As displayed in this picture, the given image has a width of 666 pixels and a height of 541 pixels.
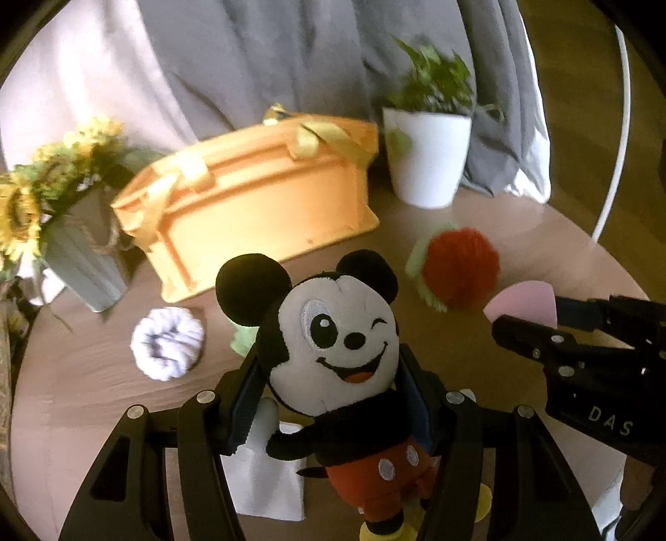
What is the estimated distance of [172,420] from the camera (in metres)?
0.07

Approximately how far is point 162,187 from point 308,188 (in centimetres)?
14.8

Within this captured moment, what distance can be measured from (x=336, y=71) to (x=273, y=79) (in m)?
0.10

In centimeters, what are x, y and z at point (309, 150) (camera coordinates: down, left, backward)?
(-12.2, 1.9, -21.4)

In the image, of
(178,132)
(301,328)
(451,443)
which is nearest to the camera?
(451,443)

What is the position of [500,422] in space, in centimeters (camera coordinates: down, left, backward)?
(4.6, -5.6, -6.1)

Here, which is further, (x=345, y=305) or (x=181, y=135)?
(x=181, y=135)

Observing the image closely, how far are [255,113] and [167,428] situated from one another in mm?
424

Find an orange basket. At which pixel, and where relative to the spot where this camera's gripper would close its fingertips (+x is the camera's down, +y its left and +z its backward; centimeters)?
(258, 208), offset (-11.2, 7.4, -12.1)

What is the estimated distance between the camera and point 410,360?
0.10 meters

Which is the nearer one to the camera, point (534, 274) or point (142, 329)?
point (142, 329)

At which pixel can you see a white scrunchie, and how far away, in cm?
[167, 343], 18.9 cm

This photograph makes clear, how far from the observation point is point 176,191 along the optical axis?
0.618 ft

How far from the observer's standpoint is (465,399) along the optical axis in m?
0.07

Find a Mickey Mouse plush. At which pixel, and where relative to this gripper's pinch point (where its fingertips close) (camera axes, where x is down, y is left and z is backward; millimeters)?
(337, 341), offset (-15, -3, 45)

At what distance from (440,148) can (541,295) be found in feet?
0.85

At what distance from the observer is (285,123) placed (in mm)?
344

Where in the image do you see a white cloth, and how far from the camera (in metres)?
(267,479), 0.128 metres

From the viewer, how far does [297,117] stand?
0.35 meters

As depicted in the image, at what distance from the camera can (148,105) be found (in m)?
0.25

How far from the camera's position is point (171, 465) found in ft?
0.45
